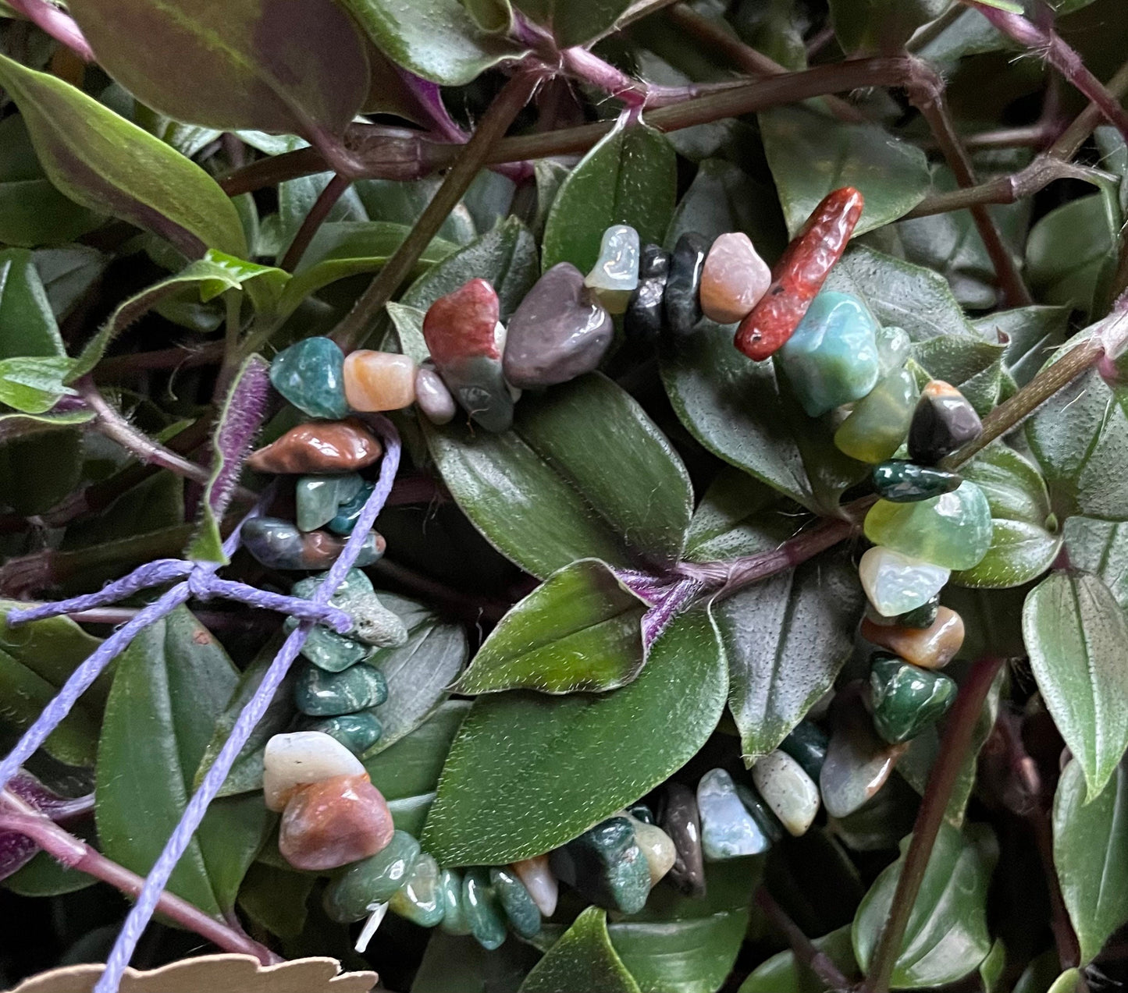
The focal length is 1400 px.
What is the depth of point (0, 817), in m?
0.120
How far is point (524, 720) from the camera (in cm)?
12.6
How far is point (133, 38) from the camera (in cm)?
11.7
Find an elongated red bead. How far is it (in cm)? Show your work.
Position in the image: (801, 274)
Opposite edges: (749, 357), (853, 189)
Size in the image = sqrt((853 - 749)**2 + (357 - 189)**2) = 198 px
Physical size ~ 1.7 cm
Distance from the camera = focal length * physical size / size in the image = 1400 * 1.7 / 198 = 12.0 cm
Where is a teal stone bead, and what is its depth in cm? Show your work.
Position in the image: (831, 352)
Opposite edges: (815, 416), (847, 293)
Size in the image = sqrt((847 - 815)**2 + (416 - 293)**2) = 127 px
Physical size ~ 1.1 cm
Distance from the camera = focal length * physical size / size in the image = 1400 * 1.1 / 127 = 12.1 cm
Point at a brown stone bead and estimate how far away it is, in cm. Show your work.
Position in the image: (319, 448)
Opposite edges: (247, 459), (379, 441)
Size in the image = sqrt((379 - 247)**2 + (459 - 441)**2) = 133 px
Physical size ~ 1.2 cm
Distance from the camera = focal length * physical size / size in the image = 1400 * 1.2 / 133 = 12.6 cm
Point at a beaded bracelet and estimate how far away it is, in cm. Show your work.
Position in the image: (486, 390)
Opposite edges: (283, 841), (904, 334)
Size in the image = sqrt((904 - 283)**2 + (841 - 334)**2) = 802 px
Physical size ~ 7.1 cm
Distance from the camera = focal length * physical size / size in the image = 1400 * 7.1 / 802 = 12.4 cm
